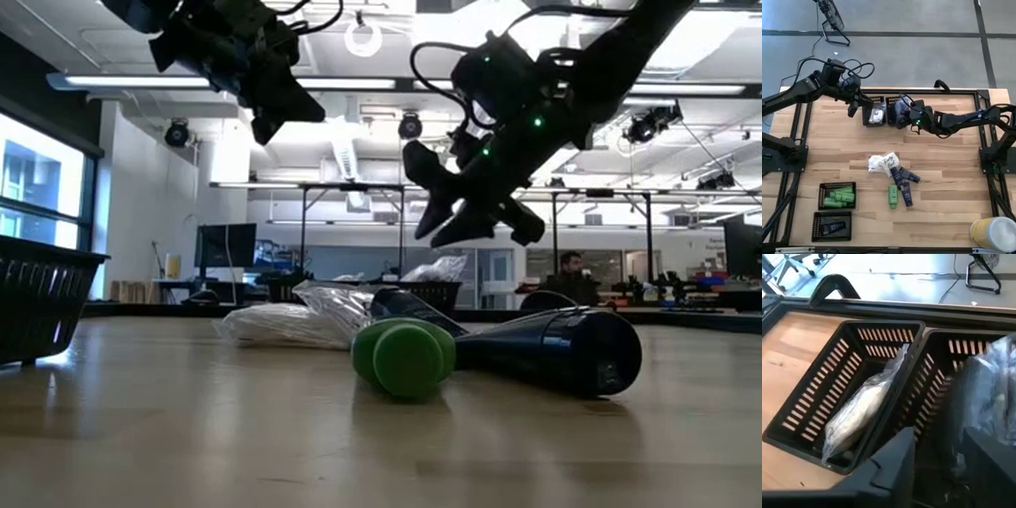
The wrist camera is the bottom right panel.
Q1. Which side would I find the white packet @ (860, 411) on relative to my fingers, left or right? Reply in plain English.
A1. Relative to the end effector, the white packet @ (860, 411) falls on the left.

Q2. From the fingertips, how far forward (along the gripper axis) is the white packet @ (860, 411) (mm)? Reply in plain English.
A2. The approach depth from the fingertips to the white packet @ (860, 411) is about 87 mm.

